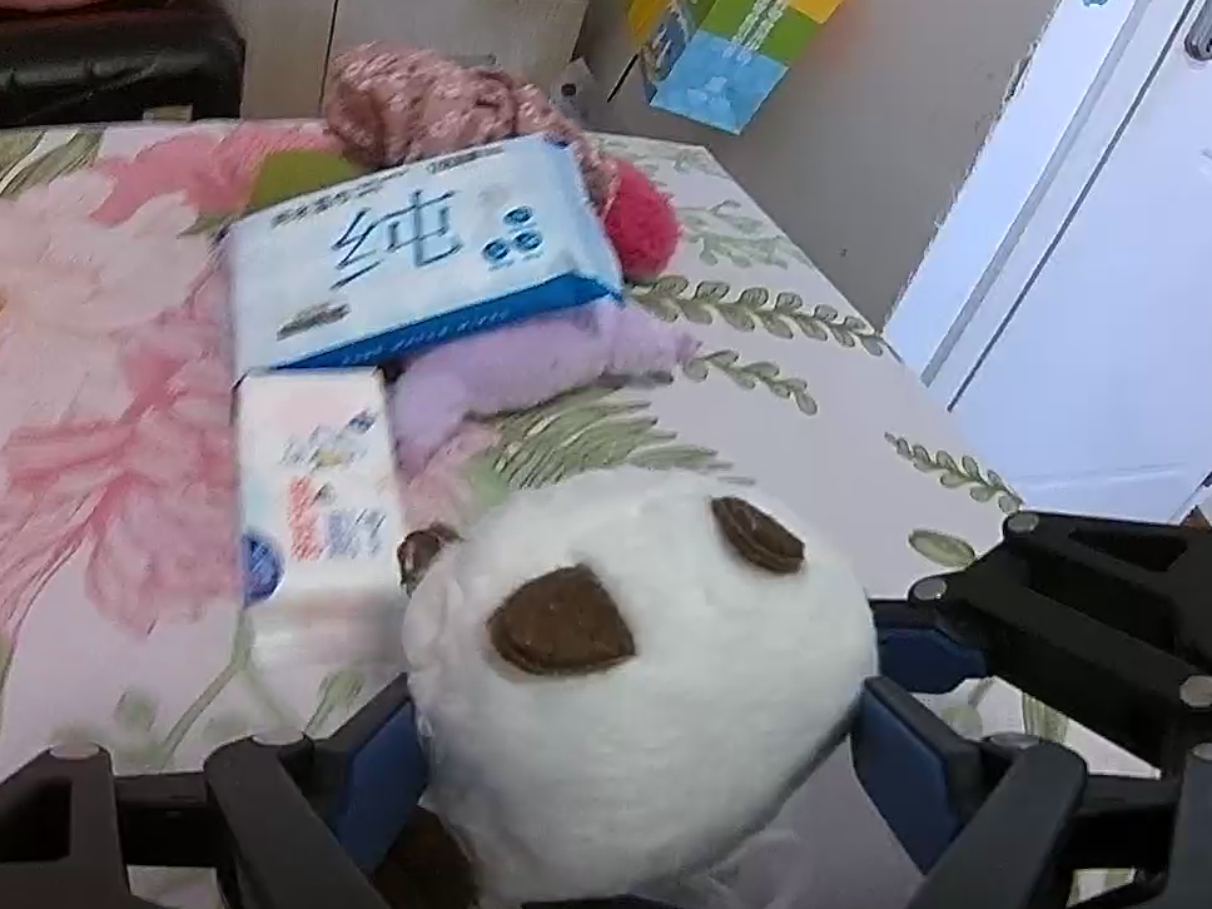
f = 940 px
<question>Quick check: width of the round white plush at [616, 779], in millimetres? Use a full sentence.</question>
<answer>The round white plush at [616, 779] is roughly 70 mm across.</answer>
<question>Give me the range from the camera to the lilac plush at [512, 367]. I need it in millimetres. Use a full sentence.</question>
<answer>The camera sees the lilac plush at [512, 367] at a depth of 280 mm.</answer>
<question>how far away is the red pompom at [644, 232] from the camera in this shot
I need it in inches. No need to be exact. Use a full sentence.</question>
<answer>The camera is separated from the red pompom at [644, 232] by 14 in.</answer>
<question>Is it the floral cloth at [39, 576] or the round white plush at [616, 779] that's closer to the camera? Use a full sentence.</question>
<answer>Measured from the camera, the closer of the floral cloth at [39, 576] and the round white plush at [616, 779] is the round white plush.</answer>
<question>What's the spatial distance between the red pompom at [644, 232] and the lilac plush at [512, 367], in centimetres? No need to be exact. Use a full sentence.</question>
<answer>Going straight from the red pompom at [644, 232] to the lilac plush at [512, 367] covers 11 cm.</answer>
